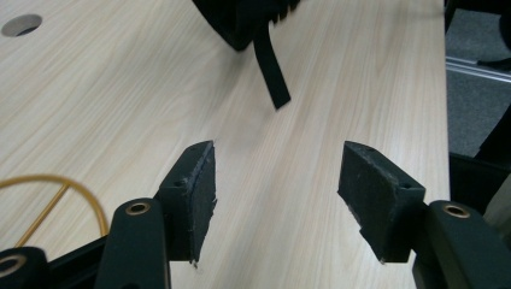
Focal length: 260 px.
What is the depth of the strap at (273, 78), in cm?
19.3
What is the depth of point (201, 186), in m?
0.083
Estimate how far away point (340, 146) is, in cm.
23.3
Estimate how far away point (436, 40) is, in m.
0.306
